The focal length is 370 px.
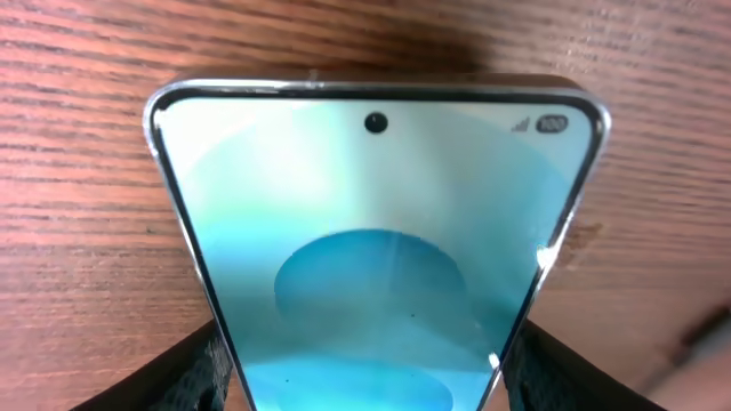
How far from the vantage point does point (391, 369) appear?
3.45 inches

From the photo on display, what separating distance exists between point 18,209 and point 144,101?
3.3cm

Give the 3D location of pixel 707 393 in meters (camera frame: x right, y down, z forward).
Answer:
(0.186, 0.102, 0.200)

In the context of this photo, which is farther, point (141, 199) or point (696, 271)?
point (696, 271)

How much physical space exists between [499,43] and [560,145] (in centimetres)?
2.3

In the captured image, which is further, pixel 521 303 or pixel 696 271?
pixel 696 271

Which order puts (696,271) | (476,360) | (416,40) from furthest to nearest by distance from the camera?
(696,271) > (476,360) > (416,40)

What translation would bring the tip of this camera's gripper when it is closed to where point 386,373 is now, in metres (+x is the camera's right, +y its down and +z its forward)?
(0.006, 0.006, -0.007)

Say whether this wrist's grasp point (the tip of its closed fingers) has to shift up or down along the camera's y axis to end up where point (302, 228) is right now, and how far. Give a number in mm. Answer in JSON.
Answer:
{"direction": "up", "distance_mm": 30}

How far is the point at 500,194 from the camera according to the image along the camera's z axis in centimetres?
6.0

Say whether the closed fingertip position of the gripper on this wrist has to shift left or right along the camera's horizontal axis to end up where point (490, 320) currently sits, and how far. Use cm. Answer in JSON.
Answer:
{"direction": "right", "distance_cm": 2.7}

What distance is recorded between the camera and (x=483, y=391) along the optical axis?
9.2 centimetres

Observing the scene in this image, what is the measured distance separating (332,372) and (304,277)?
31mm

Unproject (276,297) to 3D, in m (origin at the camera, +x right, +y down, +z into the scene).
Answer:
(-0.018, 0.018, 0.073)

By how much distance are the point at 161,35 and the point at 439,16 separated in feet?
0.143

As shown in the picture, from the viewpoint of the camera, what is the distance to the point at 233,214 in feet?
0.203

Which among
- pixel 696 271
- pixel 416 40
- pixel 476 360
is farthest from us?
pixel 696 271

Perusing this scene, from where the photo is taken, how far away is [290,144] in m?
0.055

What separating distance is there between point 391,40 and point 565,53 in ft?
0.111

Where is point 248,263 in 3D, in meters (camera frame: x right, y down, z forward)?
(-0.022, 0.010, 0.068)

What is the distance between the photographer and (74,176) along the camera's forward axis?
0.065 m

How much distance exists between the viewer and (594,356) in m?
0.147

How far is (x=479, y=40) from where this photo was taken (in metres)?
0.064

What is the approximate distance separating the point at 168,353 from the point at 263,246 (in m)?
0.030

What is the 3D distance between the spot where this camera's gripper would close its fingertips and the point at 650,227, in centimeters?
8.7

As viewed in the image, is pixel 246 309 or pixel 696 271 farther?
pixel 696 271

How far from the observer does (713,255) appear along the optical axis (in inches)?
4.67
